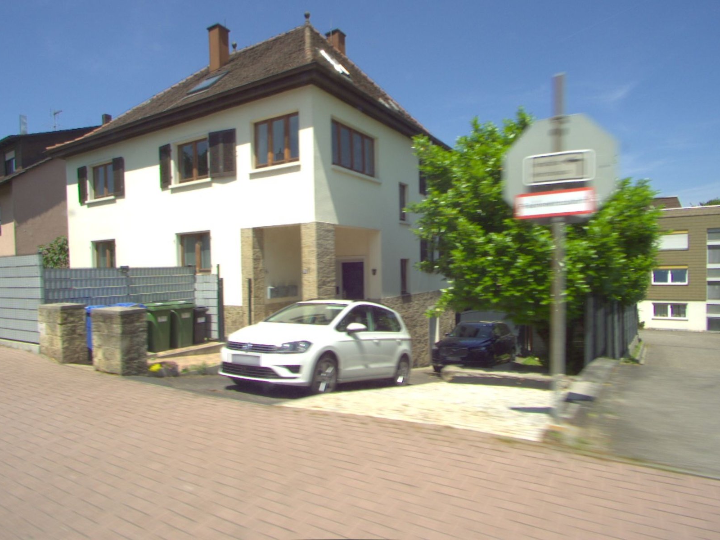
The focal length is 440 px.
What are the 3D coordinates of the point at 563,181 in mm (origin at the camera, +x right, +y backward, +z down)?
(1720, -3829, -718)

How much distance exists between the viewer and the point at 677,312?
3826 cm

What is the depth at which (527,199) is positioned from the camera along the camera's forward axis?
158 inches

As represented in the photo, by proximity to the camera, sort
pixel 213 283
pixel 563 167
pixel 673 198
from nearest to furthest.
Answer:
pixel 563 167 → pixel 213 283 → pixel 673 198

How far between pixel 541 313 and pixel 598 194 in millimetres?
5082

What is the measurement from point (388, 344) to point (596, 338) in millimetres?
4706

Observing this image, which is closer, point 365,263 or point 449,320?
point 365,263

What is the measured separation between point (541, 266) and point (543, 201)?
15.5 feet

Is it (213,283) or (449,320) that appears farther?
(449,320)

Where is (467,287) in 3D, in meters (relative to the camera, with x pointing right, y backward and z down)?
(2.13, -8.85, 0.34)

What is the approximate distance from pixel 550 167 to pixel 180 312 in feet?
29.5

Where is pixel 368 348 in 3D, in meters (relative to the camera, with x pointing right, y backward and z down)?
(0.14, -7.47, 1.27)

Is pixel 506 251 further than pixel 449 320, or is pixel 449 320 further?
pixel 449 320

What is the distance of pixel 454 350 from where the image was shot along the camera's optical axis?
14.3 metres

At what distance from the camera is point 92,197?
1631cm

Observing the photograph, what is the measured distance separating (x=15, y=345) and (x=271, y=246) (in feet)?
21.1

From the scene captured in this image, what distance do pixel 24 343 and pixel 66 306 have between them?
5.50 feet

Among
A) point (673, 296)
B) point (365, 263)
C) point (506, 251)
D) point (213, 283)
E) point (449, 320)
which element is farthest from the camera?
point (673, 296)

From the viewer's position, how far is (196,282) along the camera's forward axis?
38.1 feet

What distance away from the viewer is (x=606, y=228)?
802cm

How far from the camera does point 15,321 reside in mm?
8558

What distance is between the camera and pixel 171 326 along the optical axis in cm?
1035

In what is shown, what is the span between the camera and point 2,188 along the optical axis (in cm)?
2093
